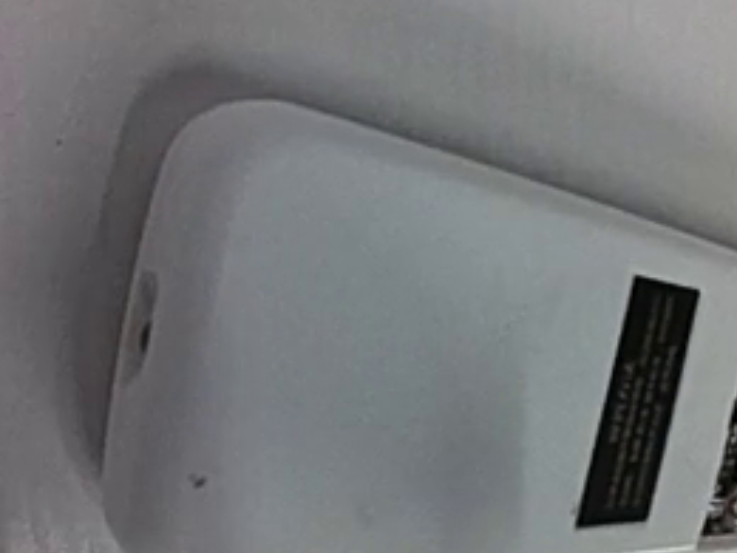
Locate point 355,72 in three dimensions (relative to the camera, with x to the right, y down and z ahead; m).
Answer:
(-0.002, -0.026, 0.122)

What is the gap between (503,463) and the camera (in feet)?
0.404

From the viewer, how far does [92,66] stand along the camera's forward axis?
0.103m

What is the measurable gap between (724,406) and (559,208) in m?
0.054

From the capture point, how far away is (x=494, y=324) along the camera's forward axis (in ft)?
0.387

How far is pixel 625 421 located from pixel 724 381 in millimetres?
26

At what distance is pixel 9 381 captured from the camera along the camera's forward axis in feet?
0.337

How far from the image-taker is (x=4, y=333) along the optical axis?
0.333ft

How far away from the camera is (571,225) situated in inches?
4.84

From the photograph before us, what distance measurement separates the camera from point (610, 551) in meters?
0.140

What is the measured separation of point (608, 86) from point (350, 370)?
0.070m

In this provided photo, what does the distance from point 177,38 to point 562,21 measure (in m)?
0.062

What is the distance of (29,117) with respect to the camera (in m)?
0.099

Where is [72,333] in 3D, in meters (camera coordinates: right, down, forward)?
(-0.034, 0.006, 0.106)

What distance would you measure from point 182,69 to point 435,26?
37mm

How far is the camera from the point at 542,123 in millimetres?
142

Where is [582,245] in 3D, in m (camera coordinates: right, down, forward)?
(0.028, -0.004, 0.125)
